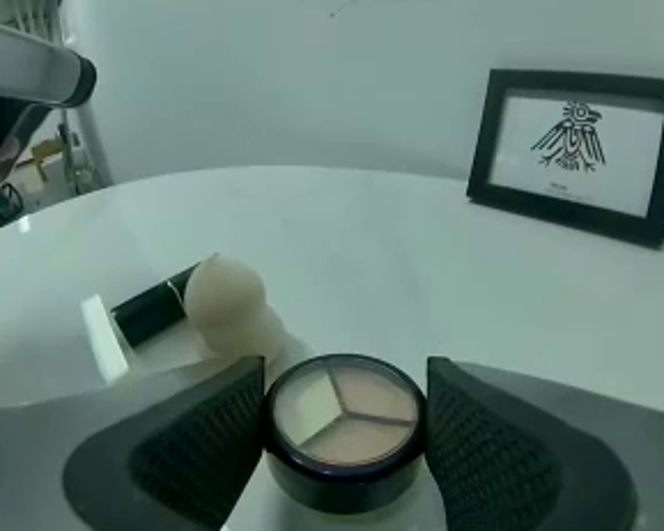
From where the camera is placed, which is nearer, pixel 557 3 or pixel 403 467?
pixel 403 467

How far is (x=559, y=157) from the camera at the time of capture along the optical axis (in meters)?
0.222

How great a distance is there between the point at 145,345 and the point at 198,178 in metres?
0.303

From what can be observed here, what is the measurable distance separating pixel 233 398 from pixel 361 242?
17.6 centimetres

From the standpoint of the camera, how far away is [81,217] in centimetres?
36.7

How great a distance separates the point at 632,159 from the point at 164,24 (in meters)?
0.941

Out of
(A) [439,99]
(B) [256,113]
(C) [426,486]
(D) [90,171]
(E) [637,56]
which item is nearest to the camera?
(C) [426,486]

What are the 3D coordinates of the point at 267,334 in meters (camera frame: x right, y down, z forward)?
(-0.029, 0.031, 0.158)

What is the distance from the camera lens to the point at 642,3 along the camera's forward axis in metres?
0.143

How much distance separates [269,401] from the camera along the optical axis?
4.00 inches

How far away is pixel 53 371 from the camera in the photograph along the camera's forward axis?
0.171m

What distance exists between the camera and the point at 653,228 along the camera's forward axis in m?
0.182

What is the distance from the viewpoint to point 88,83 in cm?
12.8

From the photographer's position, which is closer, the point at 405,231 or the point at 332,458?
the point at 332,458

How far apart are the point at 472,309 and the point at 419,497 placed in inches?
3.96

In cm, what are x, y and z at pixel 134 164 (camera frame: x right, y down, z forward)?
(-95.5, -45.3, 149.2)

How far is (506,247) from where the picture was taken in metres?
0.220

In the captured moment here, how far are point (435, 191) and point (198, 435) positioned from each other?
28.2 centimetres

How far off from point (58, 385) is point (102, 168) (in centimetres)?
317.1

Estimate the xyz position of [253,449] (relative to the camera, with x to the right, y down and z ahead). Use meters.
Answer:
(-0.023, 0.055, 0.100)

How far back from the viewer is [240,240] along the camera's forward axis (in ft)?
0.902

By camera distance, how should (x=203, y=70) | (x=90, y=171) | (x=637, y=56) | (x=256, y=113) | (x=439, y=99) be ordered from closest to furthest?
(x=637, y=56) < (x=439, y=99) < (x=256, y=113) < (x=203, y=70) < (x=90, y=171)

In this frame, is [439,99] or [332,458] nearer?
[332,458]
